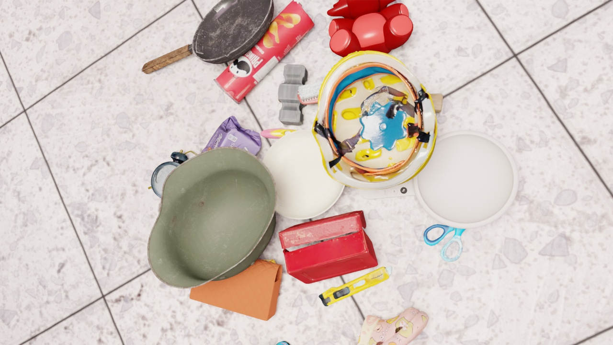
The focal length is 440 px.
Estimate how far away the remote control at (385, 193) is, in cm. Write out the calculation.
Opposite edges: (360, 194), (414, 188)
Physical size across the view ≈ 10.6 cm
Size in the image = sqrt((414 - 360)^2 + (194 - 188)^2) = 54 px
Distance from the camera = focal length * physical size / size in the image = 440 * 10.6 / 54 = 86.4 cm
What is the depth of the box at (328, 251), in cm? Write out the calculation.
Opposite edges: (284, 261), (370, 239)
Physical size across the view ≈ 16.4 cm
Size in the image = sqrt((370 - 284)^2 + (261 - 239)^2) = 89 px
Distance from the camera = focal length * physical size / size in the image = 440 * 16.4 / 89 = 81.1 cm
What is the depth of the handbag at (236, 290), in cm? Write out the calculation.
Opposite edges: (190, 289), (279, 289)
Physical size across the view ≈ 17.9 cm
Size in the image = 279 - 190 = 89 px
Distance from the camera = focal length * physical size / size in the image = 440 * 17.9 / 89 = 88.5 cm
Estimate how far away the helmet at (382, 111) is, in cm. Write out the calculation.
Opposite edges: (375, 51), (375, 189)
Physical size across the view ≈ 24.8 cm
Size in the image = 189 - 51 = 138 px
Distance from the camera = focal length * physical size / size in the image = 440 * 24.8 / 138 = 79.1 cm
